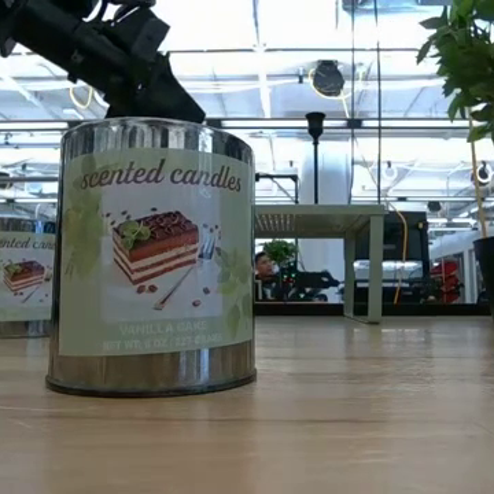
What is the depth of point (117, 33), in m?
0.478
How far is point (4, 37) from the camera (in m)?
0.440
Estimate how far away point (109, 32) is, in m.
0.479
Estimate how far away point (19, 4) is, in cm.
44.1
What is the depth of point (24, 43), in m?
0.461
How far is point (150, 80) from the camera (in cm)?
46.6
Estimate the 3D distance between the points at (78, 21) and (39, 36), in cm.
4.3
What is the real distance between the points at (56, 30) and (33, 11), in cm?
2.5
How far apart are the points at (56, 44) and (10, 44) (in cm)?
4.8
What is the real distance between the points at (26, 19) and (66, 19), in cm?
3.6
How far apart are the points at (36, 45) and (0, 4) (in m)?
0.049
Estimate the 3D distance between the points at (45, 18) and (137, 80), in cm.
11.3
